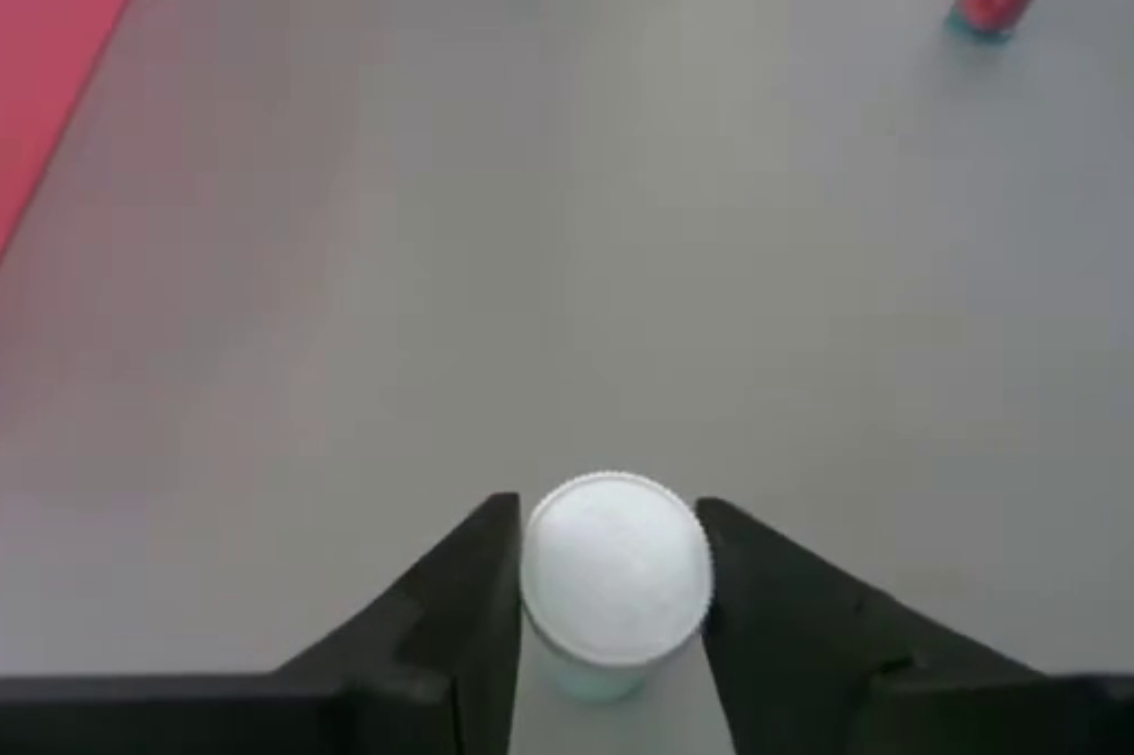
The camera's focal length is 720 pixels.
Input: Could you tell me whether the white-capped medicine bottle would fit into a gap 0.01 meters wide?
1) No 2) Yes
Output: 1
